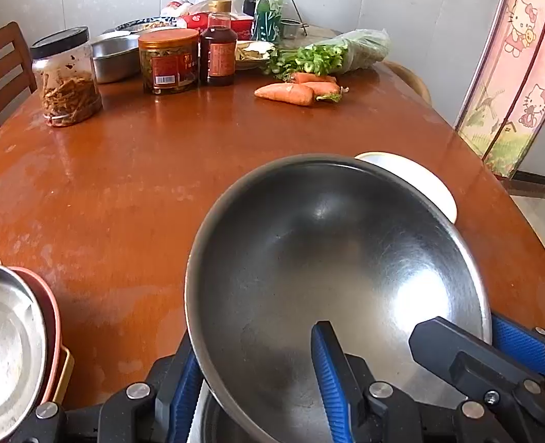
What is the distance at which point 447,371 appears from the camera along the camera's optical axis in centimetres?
8.7

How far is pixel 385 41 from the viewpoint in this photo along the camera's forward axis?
0.689m

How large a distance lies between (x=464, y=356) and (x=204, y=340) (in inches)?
3.30

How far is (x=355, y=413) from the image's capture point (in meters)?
0.069

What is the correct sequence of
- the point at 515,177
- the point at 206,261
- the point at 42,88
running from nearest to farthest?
the point at 206,261
the point at 42,88
the point at 515,177

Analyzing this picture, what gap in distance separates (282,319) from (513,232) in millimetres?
395

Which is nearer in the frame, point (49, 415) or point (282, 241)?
point (49, 415)

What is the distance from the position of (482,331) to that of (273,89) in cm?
44.8

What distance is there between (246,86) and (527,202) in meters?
2.467

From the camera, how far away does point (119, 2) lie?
89.0 centimetres

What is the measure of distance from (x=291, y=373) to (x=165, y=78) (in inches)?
18.83

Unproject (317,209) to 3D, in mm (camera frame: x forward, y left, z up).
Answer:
(138, -20, 5)

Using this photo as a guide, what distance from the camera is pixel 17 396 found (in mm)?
134

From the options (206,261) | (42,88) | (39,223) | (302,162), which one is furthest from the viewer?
(42,88)

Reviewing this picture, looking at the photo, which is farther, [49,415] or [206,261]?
[206,261]

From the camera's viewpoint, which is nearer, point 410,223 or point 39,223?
point 410,223

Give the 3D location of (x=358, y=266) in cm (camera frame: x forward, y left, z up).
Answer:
(14.1, -4.0, -2.0)

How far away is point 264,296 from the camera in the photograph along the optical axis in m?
0.124

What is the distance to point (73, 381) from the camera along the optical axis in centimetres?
16.7

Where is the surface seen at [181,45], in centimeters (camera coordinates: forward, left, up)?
(42.4, 13.7, 27.8)

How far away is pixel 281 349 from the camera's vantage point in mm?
121

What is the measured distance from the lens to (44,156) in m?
0.338

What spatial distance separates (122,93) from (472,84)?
1.716m
